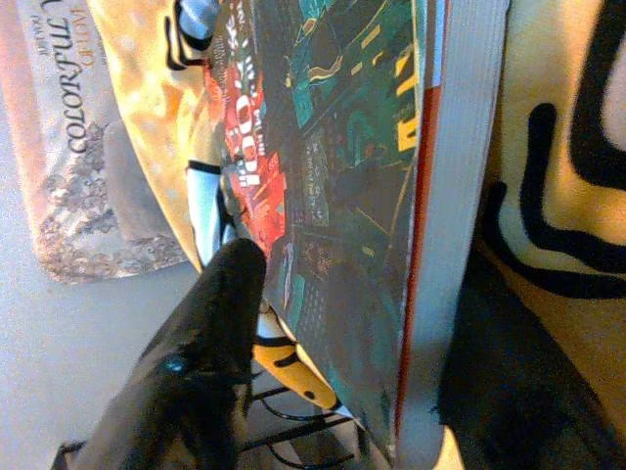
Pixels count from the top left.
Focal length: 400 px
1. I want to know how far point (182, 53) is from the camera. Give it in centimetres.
The range from the camera to point (182, 53) is 24 cm.
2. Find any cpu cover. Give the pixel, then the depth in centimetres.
I can't tell, because I don't see any cpu cover.
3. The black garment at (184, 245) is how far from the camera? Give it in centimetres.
I can't find the black garment in this picture.
